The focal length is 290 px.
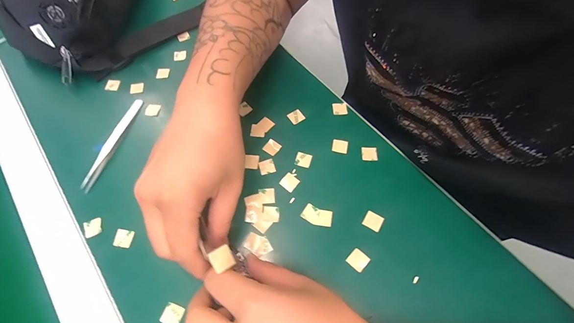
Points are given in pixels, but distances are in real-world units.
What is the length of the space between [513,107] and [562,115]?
25 millimetres

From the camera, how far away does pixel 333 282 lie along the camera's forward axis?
250 mm

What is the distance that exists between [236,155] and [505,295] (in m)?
0.25

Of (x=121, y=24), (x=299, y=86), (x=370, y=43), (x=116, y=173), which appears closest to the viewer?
(x=370, y=43)

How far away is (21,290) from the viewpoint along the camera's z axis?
28.9cm

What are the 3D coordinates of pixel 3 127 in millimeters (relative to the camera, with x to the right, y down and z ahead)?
(-326, -39, 333)

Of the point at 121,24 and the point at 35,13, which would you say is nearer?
the point at 35,13

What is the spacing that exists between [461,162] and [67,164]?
0.54 meters

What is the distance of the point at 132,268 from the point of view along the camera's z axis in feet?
0.85

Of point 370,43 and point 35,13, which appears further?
point 35,13

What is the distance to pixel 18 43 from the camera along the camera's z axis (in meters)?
0.34

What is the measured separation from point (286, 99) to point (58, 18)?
274mm

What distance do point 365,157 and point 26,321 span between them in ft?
1.22

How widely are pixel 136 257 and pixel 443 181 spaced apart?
0.986 ft

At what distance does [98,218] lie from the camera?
281 mm

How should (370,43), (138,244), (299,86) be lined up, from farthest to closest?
(299,86) > (138,244) > (370,43)

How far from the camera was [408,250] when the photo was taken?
26.2 centimetres

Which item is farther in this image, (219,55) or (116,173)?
(116,173)

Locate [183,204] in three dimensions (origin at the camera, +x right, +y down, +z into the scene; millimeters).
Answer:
(-68, 28, 190)

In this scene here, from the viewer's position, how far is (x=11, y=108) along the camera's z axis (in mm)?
340

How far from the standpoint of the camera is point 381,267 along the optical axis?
0.25 metres

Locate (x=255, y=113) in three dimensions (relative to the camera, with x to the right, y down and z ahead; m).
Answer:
(-0.035, -0.054, 0.328)

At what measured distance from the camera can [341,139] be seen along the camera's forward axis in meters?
0.31
